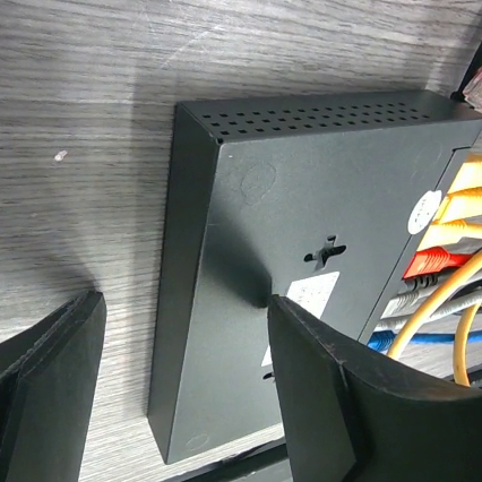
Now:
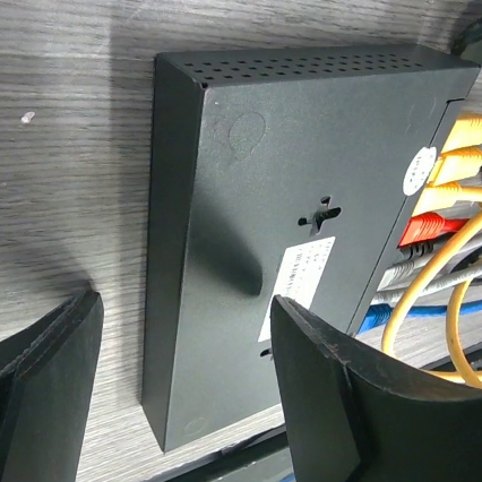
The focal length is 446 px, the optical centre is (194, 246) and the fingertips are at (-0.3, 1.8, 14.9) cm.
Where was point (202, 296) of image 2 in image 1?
[212, 321]
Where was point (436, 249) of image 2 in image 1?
[440, 281]
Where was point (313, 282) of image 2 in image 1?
[318, 312]
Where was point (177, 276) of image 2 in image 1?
[187, 300]
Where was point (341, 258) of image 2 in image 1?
[345, 290]
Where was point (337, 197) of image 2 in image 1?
[343, 236]
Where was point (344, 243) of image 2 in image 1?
[348, 277]
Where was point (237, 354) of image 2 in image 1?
[241, 376]
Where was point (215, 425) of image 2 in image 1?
[217, 441]
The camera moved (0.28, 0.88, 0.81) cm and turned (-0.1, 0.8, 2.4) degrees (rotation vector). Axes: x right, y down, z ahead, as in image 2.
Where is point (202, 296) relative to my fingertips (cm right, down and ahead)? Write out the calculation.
Match in image 1: (212, 321)
Lens distortion: small
With the camera's turn undone = (212, 321) rotated by (0.1, -0.8, -2.4) degrees = (209, 319)
Parallax in y = 319 - 296 = 23 px
Pixels from centre = 319 - 246 = 73 px
Depth = (focal length · move down - pixels from centre · move ahead) / parallax = (446 · 0.88 - 73 · 0.81) / 23 = (392.48 - 59.13) / 23 = 333.35 / 23 = 14.5 cm
Right of the camera = (x - centre x) · depth / focal length = (202 - 194) · 14.5 / 446 = 0.3 cm
Down from the camera = (y - centre y) · depth / focal length = (296 - 246) · 14.5 / 446 = 1.6 cm
From the fingertips = (right, down, depth) - fingertips = (0.3, 1.6, 14.5) - (-0.3, 1.8, 14.9) = (0.6, -0.2, -0.4) cm
Would the fingertips close on that exact spot? yes
